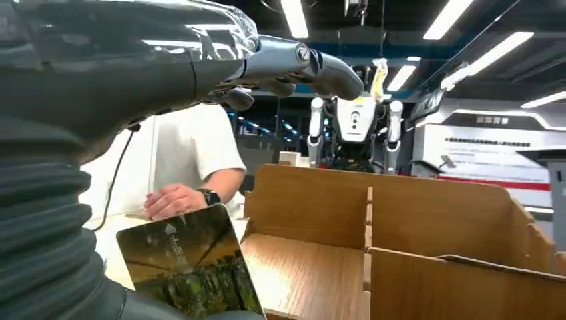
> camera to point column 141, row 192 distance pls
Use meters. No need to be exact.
0.63 meters
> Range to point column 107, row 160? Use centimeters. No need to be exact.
53 centimeters
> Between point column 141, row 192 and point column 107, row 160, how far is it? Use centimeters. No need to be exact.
12 centimeters
